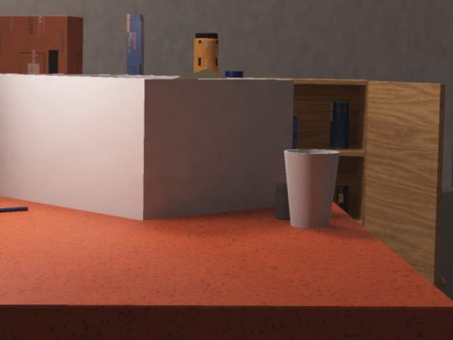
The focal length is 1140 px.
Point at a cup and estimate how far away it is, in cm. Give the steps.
Location: (311, 186)
Edges: (287, 188), (334, 188)
Span in the image = 334 - 287 = 47 px
Actual span ≈ 5.5 cm
Depth = focal length * actual span / span in the image = 1140 * 5.5 / 47 = 133.4 cm
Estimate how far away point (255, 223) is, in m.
1.36
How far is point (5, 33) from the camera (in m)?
1.96
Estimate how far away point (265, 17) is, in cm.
574.4
